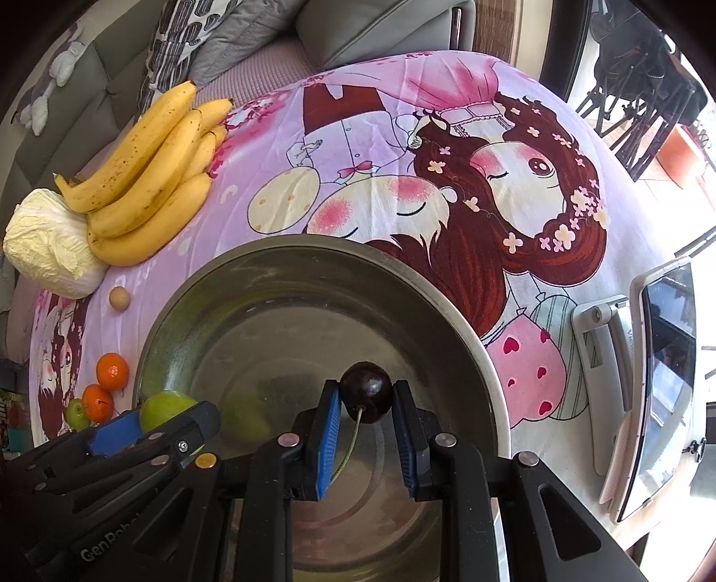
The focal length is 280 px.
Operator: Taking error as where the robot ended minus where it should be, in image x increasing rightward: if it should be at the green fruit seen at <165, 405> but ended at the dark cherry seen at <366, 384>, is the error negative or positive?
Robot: Positive.
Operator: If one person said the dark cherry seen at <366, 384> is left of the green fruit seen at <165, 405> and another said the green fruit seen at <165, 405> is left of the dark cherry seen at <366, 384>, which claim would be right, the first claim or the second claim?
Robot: The second claim.
